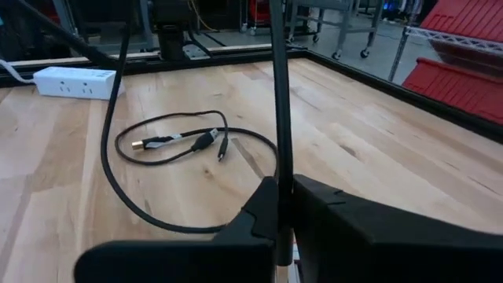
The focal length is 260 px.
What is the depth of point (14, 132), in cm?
33.8
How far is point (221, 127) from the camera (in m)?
0.37
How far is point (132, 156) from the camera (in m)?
0.31
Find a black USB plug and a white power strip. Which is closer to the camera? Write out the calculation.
Black USB plug: at (207, 138), depth ≈ 33.1 cm
White power strip: at (75, 82), depth ≈ 42.3 cm
Comparison: 33.1 < 42.3
Closer to the camera: black USB plug
